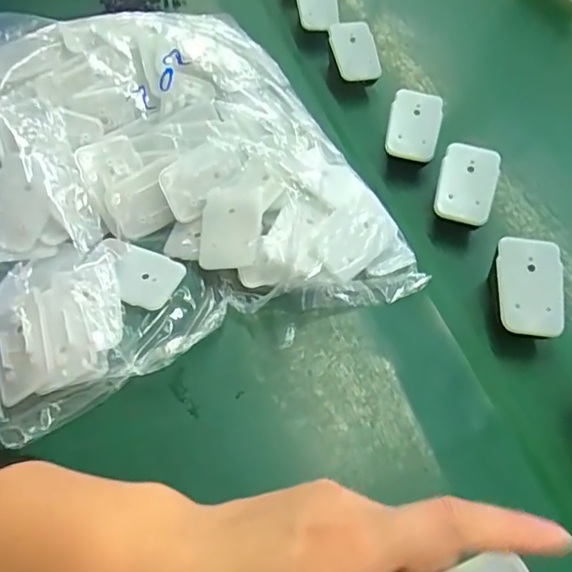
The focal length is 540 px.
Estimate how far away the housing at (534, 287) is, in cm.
37.3
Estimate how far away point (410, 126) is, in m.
0.456
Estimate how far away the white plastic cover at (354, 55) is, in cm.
52.6
